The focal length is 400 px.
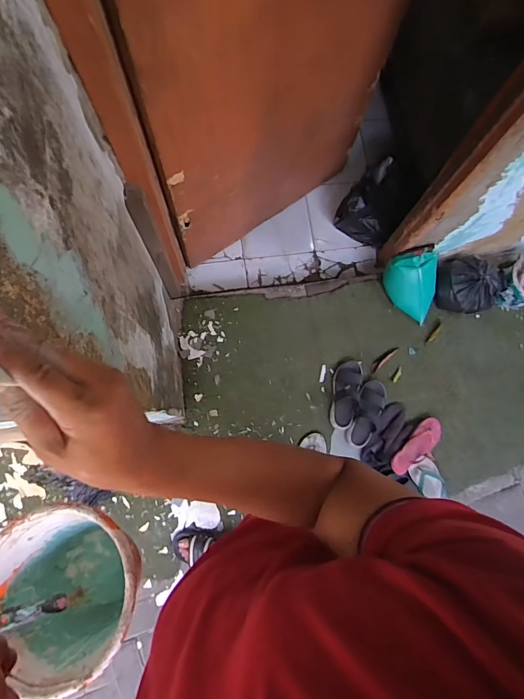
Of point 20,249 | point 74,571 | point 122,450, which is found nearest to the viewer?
point 122,450

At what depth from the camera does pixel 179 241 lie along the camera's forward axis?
52.94 inches

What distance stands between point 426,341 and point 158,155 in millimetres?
1135

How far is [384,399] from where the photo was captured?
4.754 feet

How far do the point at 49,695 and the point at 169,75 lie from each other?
3.371 feet

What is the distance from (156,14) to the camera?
0.653 metres

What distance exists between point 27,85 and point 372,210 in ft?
4.817

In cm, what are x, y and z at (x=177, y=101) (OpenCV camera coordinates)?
(-17.4, -51.3, 82.3)

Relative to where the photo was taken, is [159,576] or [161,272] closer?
[161,272]

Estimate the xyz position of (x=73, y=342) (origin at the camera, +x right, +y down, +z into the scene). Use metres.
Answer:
(-0.233, -0.009, 0.492)

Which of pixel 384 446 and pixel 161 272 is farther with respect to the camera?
pixel 384 446

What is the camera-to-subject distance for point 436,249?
1.434m

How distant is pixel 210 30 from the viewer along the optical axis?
0.738 metres

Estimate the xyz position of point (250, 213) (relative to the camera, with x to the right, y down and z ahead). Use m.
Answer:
(-0.043, -0.519, 1.525)

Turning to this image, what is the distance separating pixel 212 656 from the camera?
34.7 centimetres

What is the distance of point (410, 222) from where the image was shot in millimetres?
1345

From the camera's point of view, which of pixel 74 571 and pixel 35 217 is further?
pixel 74 571

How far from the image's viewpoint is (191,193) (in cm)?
114.3

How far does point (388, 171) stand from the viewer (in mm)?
1623

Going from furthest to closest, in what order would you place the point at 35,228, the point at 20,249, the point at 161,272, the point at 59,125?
the point at 161,272 > the point at 59,125 > the point at 35,228 > the point at 20,249

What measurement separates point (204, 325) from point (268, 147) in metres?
0.631

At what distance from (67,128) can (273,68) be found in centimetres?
57.4

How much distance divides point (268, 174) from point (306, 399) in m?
0.795
